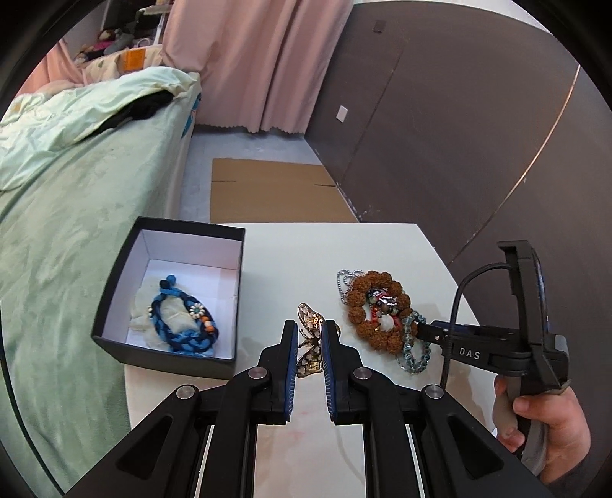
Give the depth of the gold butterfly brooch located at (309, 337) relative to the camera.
Approximately 128 millimetres.

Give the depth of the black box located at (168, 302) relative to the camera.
Approximately 175 millimetres.

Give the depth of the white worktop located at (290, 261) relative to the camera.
Approximately 264 millimetres.

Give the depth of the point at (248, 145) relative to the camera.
Approximately 1310 millimetres.

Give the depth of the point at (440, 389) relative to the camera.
Approximately 64 millimetres.

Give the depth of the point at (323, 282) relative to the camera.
Approximately 259 millimetres.

